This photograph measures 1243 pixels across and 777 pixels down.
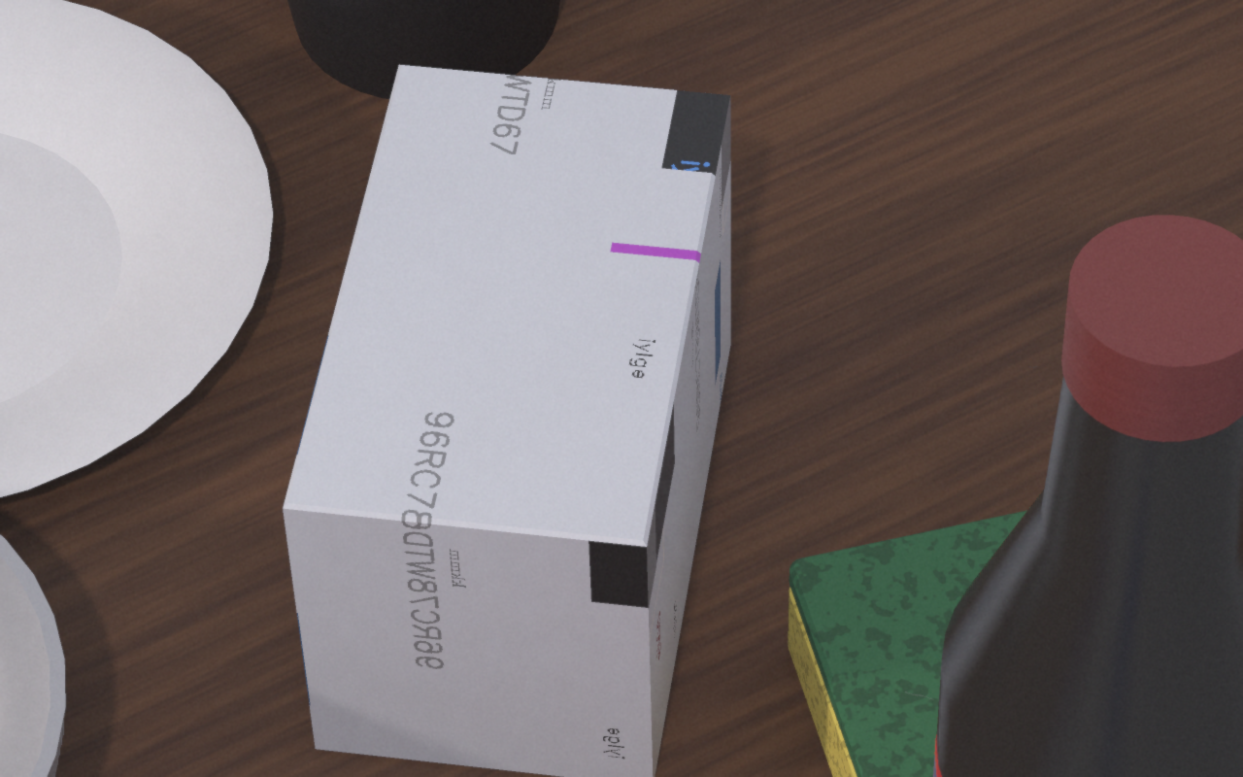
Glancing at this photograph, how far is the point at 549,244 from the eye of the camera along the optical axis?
805mm

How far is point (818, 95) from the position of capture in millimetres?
942

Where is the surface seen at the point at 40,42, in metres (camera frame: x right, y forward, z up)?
(-0.136, 0.941, 0.081)

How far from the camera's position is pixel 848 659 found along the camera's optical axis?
2.625 ft

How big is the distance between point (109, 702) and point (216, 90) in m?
0.164

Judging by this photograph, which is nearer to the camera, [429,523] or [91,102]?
[429,523]

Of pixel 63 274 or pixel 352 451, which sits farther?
pixel 63 274

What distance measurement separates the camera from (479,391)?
0.780 m

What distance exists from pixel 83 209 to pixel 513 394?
0.582 feet

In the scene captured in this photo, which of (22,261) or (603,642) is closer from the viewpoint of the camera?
(603,642)

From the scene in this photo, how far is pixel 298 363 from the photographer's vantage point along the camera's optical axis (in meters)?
0.892

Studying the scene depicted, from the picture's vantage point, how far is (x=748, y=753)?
0.821 meters

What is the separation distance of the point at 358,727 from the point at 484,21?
19.0 cm

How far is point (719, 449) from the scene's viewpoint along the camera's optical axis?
34.38 inches

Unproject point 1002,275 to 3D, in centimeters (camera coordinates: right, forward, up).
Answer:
(8.6, 90.4, 2.5)

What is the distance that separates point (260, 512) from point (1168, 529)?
0.987 ft

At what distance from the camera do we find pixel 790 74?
0.947 m
